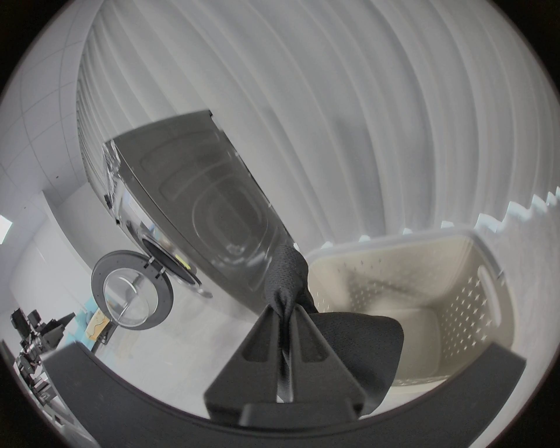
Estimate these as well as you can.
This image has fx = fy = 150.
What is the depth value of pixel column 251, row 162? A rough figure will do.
22in.
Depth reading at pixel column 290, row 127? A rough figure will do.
17in.
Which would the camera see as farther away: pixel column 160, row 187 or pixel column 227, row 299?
Pixel column 227, row 299.
